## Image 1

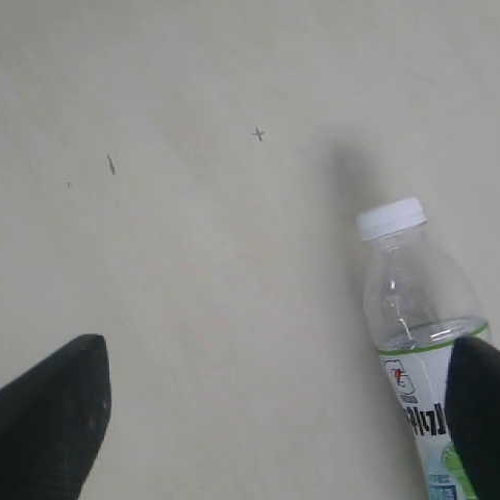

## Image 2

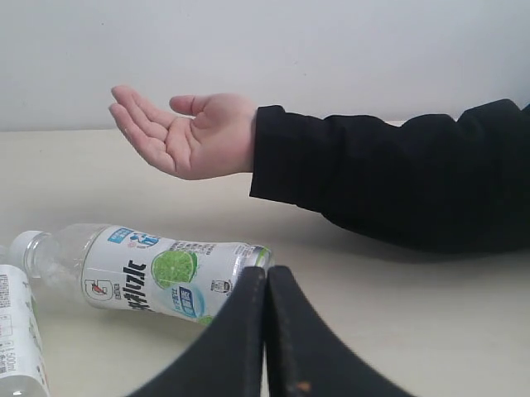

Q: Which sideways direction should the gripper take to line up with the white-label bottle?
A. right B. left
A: B
